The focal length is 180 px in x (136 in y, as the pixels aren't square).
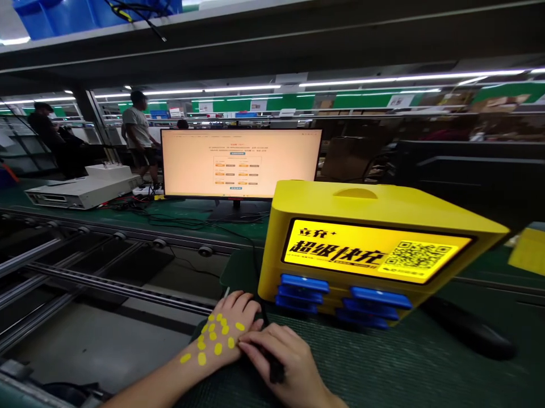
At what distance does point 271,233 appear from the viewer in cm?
27.3

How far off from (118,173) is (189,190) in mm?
491

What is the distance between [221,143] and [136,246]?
1142mm

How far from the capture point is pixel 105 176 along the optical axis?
71.2 centimetres

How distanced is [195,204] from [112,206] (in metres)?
0.348

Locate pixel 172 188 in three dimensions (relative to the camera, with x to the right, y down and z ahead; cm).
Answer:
(-36.9, -7.9, 60.8)

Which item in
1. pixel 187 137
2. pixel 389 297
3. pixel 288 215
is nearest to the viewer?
pixel 288 215

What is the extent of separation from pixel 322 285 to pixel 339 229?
137mm

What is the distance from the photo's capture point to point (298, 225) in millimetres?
248

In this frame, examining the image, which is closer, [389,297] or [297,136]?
[389,297]

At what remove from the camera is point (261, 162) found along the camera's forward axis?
63.1cm

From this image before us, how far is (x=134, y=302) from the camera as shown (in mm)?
807

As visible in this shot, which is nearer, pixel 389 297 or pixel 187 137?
pixel 389 297

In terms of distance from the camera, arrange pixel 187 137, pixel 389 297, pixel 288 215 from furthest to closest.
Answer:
pixel 187 137
pixel 389 297
pixel 288 215

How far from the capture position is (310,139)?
633 mm

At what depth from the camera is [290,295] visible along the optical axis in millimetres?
312

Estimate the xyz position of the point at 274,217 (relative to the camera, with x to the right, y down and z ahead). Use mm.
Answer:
(1, 24, 252)

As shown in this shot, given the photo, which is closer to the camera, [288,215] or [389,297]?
[288,215]

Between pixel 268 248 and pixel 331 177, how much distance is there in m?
2.158

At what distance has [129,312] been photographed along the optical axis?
823 mm

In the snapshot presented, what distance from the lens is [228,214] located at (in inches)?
27.03

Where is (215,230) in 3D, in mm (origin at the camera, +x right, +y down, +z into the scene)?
(-187, 118, 570)

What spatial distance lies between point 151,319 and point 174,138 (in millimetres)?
1208
